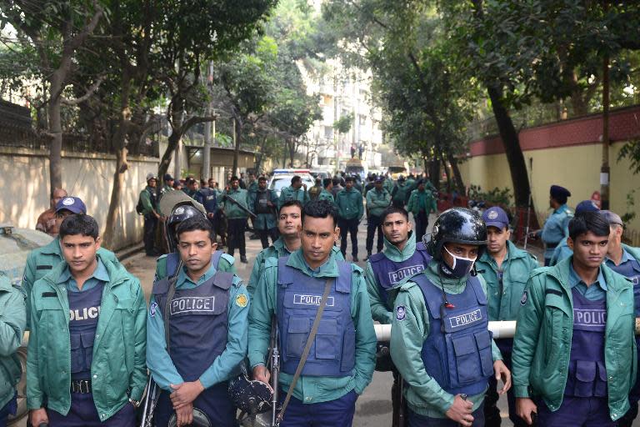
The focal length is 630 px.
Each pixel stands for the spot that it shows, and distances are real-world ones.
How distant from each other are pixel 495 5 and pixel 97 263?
835 centimetres

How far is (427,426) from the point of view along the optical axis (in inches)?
119

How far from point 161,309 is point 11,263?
273 cm

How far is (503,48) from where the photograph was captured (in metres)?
10.1

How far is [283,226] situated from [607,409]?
248cm

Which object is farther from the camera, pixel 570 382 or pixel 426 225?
pixel 426 225

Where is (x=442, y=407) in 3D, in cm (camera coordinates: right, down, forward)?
(56, 89, 289)

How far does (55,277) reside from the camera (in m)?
3.21

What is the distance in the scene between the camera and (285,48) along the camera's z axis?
42.4 meters

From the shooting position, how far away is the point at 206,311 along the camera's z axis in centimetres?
323

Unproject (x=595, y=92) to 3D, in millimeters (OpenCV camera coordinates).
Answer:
(9435, -4125, 21500)

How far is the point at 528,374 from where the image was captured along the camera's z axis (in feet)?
10.6

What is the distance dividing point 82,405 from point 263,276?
1.11m

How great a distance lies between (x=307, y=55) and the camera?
49938 millimetres

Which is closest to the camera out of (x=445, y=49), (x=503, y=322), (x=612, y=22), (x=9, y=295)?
(x=9, y=295)

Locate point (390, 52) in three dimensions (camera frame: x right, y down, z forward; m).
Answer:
(2.58, -5.91, 23.02)

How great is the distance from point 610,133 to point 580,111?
5.91 meters

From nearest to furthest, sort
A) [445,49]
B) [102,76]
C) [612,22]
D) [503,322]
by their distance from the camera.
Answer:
1. [503,322]
2. [612,22]
3. [102,76]
4. [445,49]

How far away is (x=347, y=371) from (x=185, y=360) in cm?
83

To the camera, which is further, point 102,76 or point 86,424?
point 102,76

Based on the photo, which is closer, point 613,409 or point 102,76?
point 613,409

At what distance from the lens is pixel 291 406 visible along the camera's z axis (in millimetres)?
3174

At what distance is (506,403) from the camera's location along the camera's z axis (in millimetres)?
5469
